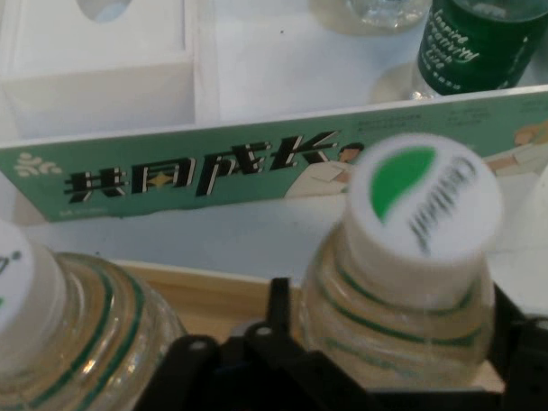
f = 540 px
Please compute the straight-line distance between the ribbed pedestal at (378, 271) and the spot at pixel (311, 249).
No ribbed pedestal in view.
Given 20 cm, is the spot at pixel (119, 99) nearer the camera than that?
No.
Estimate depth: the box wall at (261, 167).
29.8 cm.
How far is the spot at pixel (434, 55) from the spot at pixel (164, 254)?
19.0 cm.
